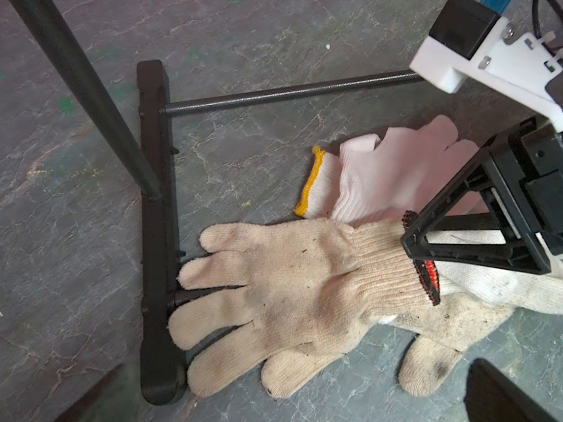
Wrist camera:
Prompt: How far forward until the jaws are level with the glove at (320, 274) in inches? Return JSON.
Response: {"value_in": 6.2}

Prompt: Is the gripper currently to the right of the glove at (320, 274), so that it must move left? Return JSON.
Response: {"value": false}

